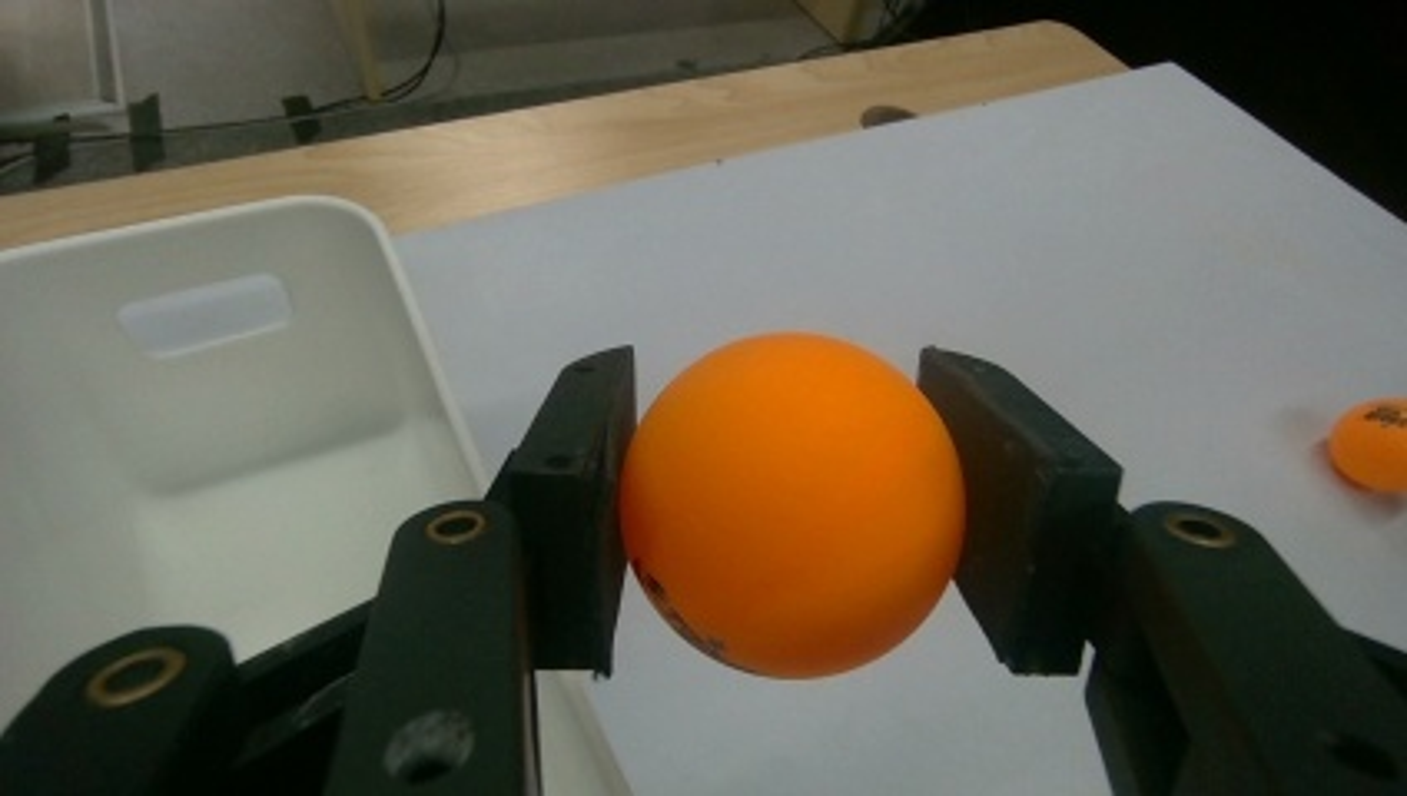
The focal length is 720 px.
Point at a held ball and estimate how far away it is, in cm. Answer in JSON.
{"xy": [794, 502], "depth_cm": 7.9}
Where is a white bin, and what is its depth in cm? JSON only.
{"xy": [214, 432], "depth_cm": 23.0}
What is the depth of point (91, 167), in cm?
129.2
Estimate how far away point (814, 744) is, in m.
0.22
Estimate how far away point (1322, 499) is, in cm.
31.1
